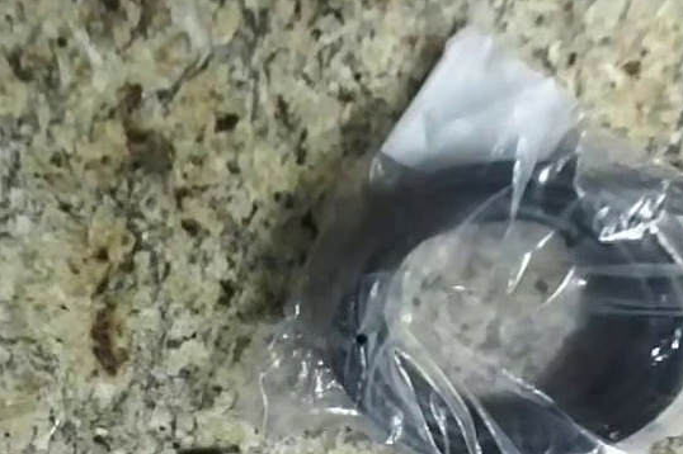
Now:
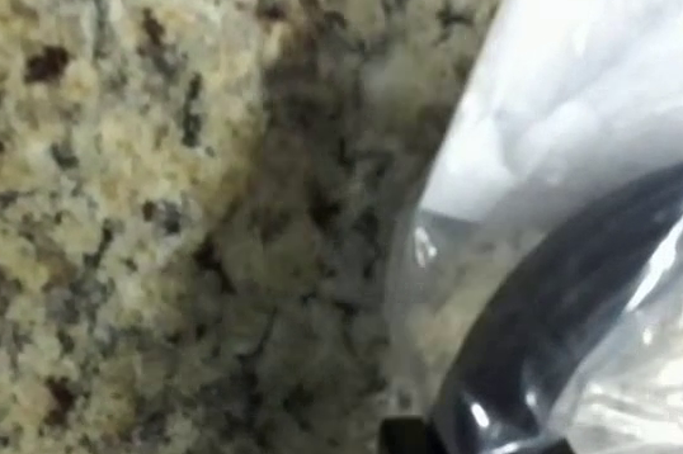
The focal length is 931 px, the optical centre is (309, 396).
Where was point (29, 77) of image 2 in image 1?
[217, 129]
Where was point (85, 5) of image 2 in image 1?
[248, 93]
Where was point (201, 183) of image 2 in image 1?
[305, 183]
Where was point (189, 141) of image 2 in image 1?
[300, 162]
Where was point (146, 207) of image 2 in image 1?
[276, 195]
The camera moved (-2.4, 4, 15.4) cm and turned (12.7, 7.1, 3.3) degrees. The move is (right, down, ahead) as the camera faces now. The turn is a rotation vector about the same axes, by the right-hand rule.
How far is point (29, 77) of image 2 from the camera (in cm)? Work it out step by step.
In image 1: (217, 129)
Lens distortion: small
With the camera's turn undone = (217, 129) rotated by (-12.7, -7.1, -3.3) degrees = (94, 348)
Disparity in y = 348 - 77 = 271 px
Pixels from centre = 348 - 396 = -48 px
Depth = (focal length * move down - pixels from centre * move ahead) / disparity = (931 * 4 - (-48) * 15.4) / 271 = (3724 - (-739.2)) / 271 = 4463.2 / 271 = 16.5 cm
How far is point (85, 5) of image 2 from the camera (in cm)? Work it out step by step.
In image 1: (248, 93)
Lens distortion: small
With the camera's turn undone = (248, 93) rotated by (-12.7, -7.1, -3.3) degrees = (124, 313)
Disparity in y = 313 - 5 = 308 px
Pixels from centre = 313 - 396 = -83 px
Depth = (focal length * move down - pixels from centre * move ahead) / disparity = (931 * 4 - (-83) * 15.4) / 308 = (3724 - (-1278.2)) / 308 = 5002.2 / 308 = 16.2 cm
